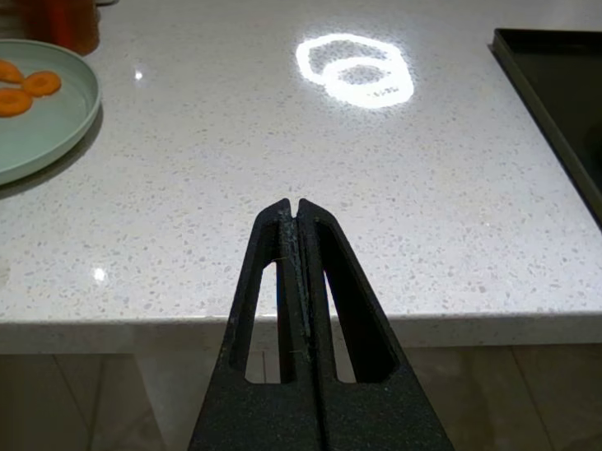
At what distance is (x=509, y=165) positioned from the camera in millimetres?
458

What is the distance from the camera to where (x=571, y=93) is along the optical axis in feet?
1.78

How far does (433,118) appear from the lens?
0.50 m

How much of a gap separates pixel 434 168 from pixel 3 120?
358mm

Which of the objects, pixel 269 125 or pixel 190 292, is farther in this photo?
pixel 269 125

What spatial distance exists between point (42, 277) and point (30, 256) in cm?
2.3

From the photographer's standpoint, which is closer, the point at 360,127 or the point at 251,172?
the point at 251,172

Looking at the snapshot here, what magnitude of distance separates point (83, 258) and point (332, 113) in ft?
0.84

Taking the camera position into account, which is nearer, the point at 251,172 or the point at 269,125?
the point at 251,172

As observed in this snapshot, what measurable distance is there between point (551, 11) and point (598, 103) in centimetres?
21.3

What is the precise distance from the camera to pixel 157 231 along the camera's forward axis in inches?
14.64

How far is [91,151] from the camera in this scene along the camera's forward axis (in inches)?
16.79

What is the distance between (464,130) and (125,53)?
339mm

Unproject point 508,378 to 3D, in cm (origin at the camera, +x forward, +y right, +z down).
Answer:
(134.2, 50.1, 37.4)

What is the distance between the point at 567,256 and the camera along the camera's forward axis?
1.279 ft

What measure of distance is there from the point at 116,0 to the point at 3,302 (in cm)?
43.8

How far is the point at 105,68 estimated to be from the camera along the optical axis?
0.52 meters

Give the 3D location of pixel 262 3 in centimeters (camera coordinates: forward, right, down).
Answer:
(64.6, -4.8, -26.3)

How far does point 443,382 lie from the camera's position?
131.5cm

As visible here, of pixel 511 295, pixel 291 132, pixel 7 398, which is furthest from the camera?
pixel 7 398

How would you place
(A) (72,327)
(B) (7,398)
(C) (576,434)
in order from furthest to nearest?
(C) (576,434) > (B) (7,398) > (A) (72,327)

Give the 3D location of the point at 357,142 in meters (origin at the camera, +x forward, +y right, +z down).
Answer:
(0.462, 0.046, -0.069)

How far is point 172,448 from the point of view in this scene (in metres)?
1.12
